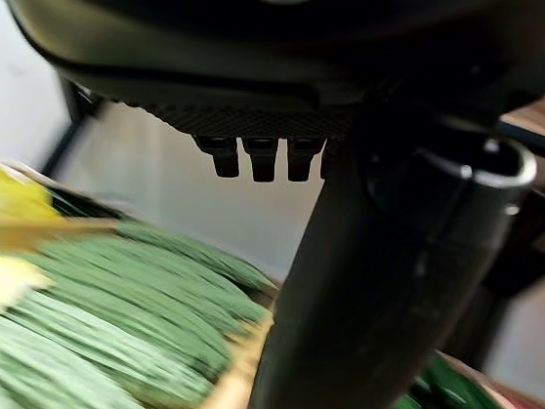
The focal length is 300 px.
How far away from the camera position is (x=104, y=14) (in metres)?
0.044

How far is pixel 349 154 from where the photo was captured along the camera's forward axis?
0.054 metres

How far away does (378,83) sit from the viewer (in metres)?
0.052

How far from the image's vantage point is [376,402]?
2.37 inches

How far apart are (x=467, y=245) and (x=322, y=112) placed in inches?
1.53

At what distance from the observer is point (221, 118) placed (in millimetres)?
79

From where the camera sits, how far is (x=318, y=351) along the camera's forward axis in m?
0.059

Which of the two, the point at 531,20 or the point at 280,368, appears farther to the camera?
the point at 280,368

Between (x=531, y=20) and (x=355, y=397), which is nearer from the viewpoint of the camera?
(x=531, y=20)

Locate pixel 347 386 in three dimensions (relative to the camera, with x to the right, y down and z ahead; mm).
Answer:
(15, 37, 59)

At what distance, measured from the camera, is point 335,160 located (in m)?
0.060

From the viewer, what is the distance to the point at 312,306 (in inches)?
2.34

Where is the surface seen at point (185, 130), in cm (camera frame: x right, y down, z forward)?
(-2.6, -2.2, 9.1)

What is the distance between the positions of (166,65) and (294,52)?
22mm
